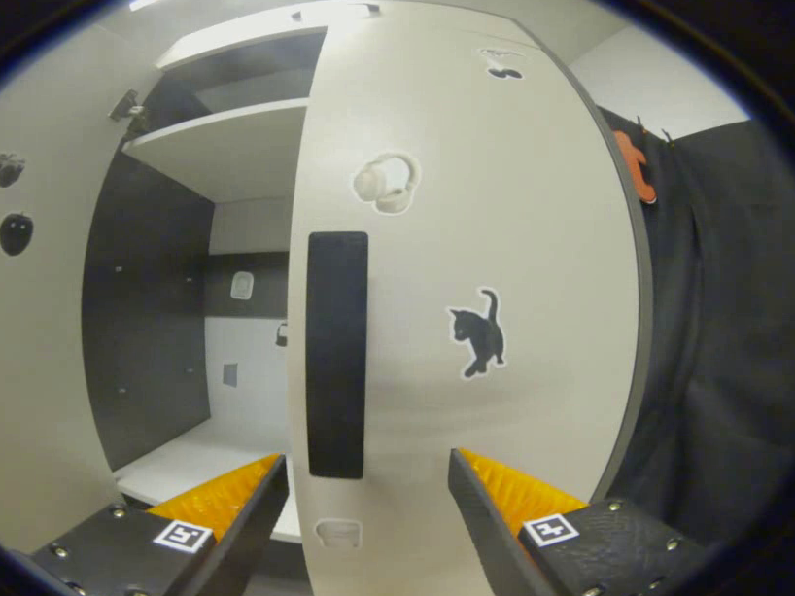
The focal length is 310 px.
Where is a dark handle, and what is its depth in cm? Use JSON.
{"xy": [338, 246], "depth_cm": 13.6}
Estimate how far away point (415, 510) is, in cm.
17.6
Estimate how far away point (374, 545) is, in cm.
17.9
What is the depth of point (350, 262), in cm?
13.6
